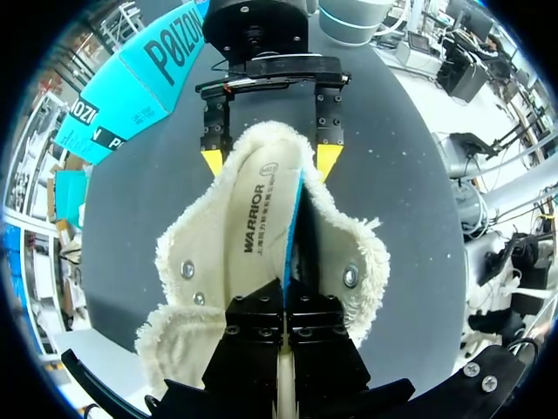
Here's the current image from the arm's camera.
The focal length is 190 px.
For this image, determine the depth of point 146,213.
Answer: 18.9 cm.
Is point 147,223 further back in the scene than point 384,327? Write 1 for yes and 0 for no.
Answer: 1
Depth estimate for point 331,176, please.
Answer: 17.4 cm.
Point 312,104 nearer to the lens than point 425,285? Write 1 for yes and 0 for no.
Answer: 0
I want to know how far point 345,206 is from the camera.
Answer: 16.7 cm.
